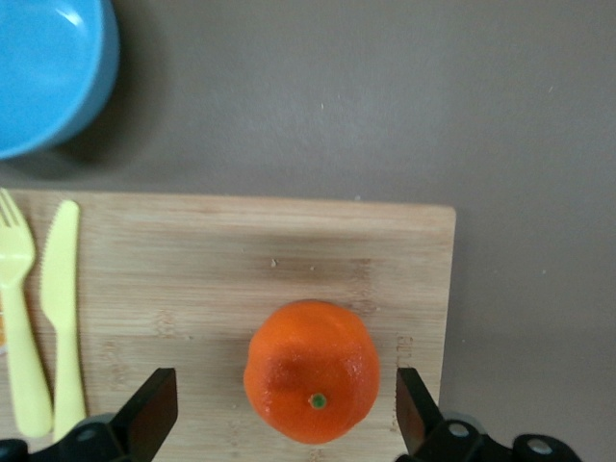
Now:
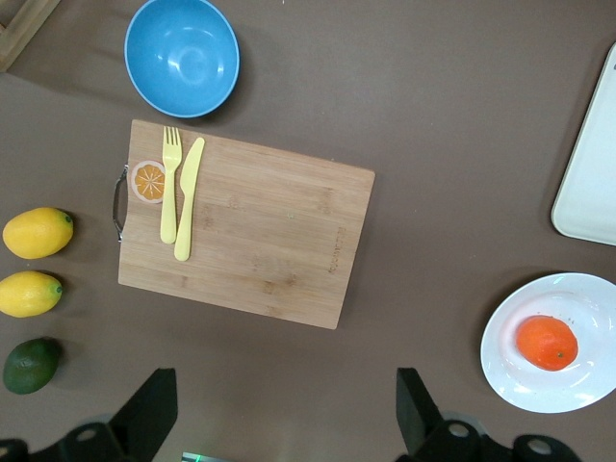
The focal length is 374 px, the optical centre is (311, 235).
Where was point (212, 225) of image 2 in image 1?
[128, 379]
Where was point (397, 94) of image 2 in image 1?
[468, 43]
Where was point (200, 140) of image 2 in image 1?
[69, 205]
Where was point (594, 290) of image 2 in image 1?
out of view
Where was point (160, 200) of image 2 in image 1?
[4, 348]
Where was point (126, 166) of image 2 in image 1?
out of view
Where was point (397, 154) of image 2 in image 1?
[490, 164]
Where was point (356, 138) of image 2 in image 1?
[400, 145]
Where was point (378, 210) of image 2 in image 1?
[469, 284]
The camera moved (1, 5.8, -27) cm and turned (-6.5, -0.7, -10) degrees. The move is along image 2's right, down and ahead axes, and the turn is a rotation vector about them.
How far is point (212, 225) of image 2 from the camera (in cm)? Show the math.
Same point in image 1: (128, 379)
Lens distortion: small
Corrected for the turn = (128, 379) rotated by (6.5, 0.7, 10) degrees = (121, 300)
Disparity in x = 121 - 212 = -91 px
Pixels from centre = 121 - 311 = -190 px
Depth = (focal length * move right - pixels from centre * move ahead) / disparity = (374 * 1 - (-190) * (-27)) / (-91) = (374 - 5130) / (-91) = -4756 / (-91) = 52.3 cm
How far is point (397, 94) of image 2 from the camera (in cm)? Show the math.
Same point in image 1: (468, 43)
Lens distortion: small
Corrected for the turn = (468, 43) rotated by (6.5, 0.7, 10) degrees = (521, 18)
Disparity in x = 521 - 397 = 124 px
Pixels from centre = 521 - 311 = 210 px
Depth = (focal length * move right - pixels from centre * move ahead) / disparity = (374 * 1 - 210 * (-27)) / 124 = (374 - (-5670)) / 124 = 6044 / 124 = 48.7 cm
